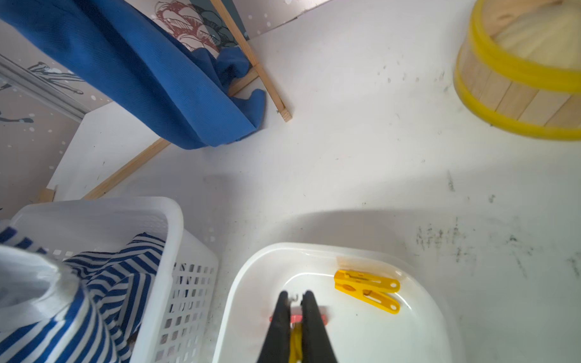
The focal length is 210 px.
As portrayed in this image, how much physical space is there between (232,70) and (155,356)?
1.234ft

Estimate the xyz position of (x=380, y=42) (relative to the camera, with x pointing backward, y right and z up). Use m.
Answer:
(-0.314, 0.134, 0.193)

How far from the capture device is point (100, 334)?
15.2 cm

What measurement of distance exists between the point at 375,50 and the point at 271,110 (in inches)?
6.92

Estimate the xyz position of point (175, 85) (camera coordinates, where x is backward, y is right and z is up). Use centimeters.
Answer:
(-22.2, -11.8, 9.3)

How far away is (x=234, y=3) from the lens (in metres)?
0.46

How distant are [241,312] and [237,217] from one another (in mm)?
125

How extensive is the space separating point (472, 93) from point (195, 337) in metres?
0.37

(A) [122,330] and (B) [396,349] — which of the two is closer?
(B) [396,349]

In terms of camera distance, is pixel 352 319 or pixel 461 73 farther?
pixel 461 73

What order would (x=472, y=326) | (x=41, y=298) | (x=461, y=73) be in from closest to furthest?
(x=41, y=298), (x=472, y=326), (x=461, y=73)

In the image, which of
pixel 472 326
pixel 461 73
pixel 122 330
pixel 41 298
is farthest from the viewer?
pixel 461 73

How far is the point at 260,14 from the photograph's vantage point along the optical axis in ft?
1.54

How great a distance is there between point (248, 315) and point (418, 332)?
14.3 cm

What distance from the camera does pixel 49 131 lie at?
0.65 m

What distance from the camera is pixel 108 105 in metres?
0.63

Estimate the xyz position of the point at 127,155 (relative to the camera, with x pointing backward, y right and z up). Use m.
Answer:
(-0.474, -0.358, 0.053)

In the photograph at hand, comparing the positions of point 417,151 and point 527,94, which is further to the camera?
point 417,151

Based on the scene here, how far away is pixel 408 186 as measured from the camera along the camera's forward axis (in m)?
0.22

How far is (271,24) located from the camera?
480 mm

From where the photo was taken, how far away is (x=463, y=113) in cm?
22.8

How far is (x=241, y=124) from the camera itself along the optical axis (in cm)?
29.2

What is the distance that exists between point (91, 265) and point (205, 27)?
0.49 meters
